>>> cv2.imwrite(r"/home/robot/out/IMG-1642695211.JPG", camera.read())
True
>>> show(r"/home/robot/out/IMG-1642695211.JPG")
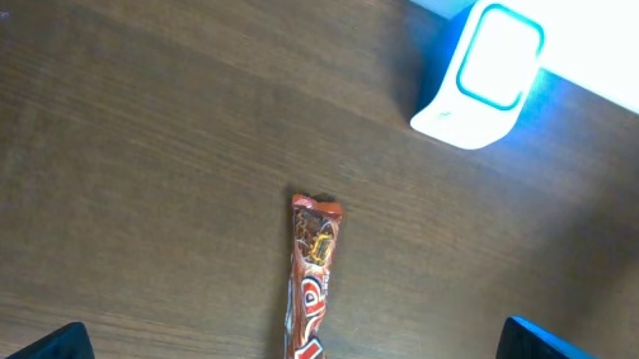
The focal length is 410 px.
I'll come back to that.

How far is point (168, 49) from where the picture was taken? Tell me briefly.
The depth is 375 mm.
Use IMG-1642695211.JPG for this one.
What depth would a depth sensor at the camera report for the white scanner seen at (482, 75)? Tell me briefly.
The camera is 402 mm from the white scanner seen at (482, 75).
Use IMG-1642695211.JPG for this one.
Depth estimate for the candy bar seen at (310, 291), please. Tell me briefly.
Depth: 359 mm.
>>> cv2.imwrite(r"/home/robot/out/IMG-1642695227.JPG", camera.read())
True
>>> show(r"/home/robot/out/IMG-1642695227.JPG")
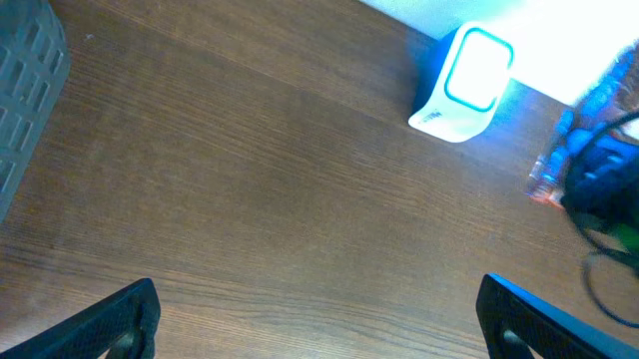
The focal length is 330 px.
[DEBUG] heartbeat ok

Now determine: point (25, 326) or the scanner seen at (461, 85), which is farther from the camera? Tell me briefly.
That's the scanner seen at (461, 85).
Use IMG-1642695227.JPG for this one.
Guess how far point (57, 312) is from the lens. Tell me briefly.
Its depth is about 307 mm.
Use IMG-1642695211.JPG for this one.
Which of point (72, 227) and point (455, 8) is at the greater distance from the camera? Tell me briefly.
The farther one is point (455, 8).
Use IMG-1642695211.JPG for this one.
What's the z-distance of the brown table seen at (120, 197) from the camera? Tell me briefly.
It's 343 mm away.
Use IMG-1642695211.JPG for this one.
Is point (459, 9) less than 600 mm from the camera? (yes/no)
yes
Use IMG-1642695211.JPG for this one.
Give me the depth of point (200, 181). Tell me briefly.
Close to 367 mm.
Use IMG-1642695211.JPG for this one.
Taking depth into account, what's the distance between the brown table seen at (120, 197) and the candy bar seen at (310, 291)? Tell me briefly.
It comes to 182 mm.
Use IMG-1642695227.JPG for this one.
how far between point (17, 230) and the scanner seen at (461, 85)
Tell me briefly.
Somewhere around 492 mm.
